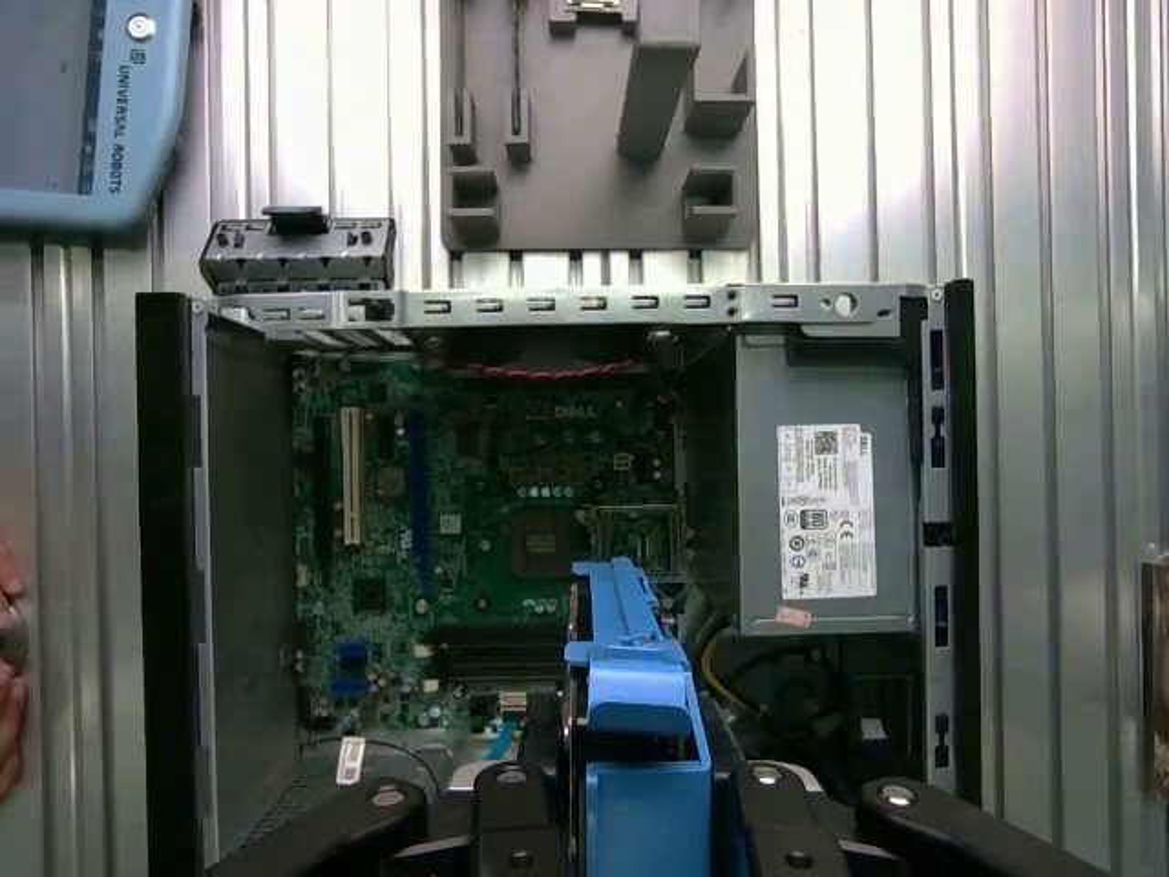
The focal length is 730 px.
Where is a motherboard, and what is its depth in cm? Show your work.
Position in the image: (452, 492)
Endpoints: (296, 544), (682, 544)
Span in pixels = 682 - 296 = 386 px
Actual span ~ 24.4 cm
Distance from the camera = focal length * actual span / span in pixels = 730 * 24.4 / 386 = 46.1 cm
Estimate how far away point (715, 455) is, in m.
0.37
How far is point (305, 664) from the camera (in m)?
0.46
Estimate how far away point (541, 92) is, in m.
0.47
